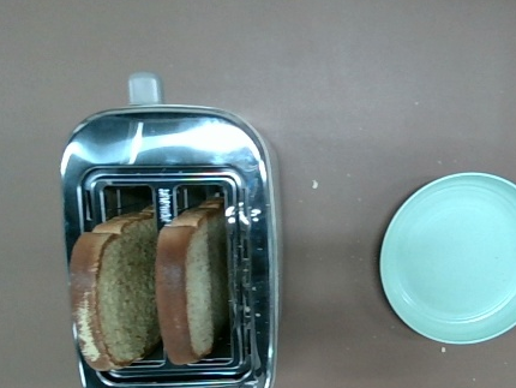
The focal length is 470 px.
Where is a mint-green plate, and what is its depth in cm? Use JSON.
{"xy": [467, 244], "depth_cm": 54.2}
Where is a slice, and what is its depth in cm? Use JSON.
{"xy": [114, 256], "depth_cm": 31.8}
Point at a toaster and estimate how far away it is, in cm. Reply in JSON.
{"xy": [147, 154], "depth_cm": 33.0}
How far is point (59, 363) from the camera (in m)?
0.538
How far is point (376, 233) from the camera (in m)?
0.540
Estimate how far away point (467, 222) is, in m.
0.537
